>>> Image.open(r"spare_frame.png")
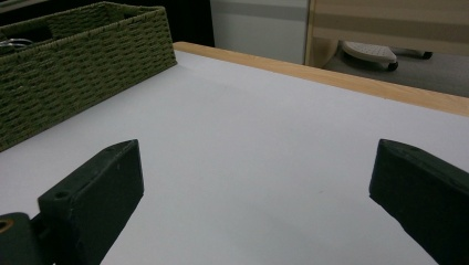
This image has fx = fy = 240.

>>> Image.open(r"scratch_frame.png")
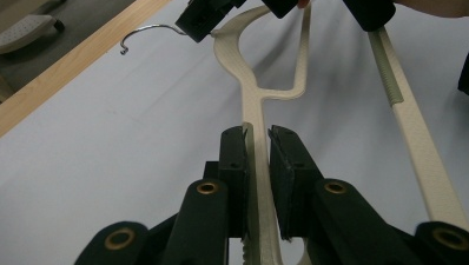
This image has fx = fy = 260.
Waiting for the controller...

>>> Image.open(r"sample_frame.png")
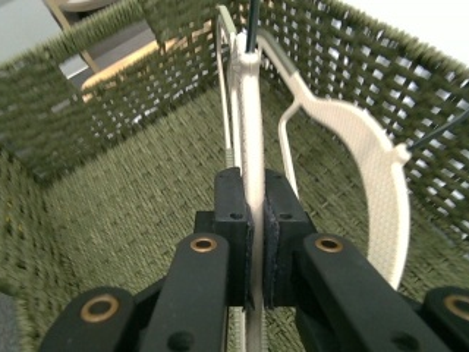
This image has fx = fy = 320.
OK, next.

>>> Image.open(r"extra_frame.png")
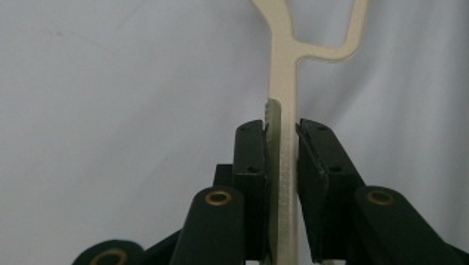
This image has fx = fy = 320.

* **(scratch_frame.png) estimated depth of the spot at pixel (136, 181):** 0.232 m
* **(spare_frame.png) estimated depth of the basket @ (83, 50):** 0.396 m
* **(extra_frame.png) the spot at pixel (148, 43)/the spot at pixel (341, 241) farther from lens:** the spot at pixel (148, 43)
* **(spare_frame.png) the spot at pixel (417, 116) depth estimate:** 0.333 m
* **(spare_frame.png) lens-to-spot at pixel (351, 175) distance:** 0.267 m
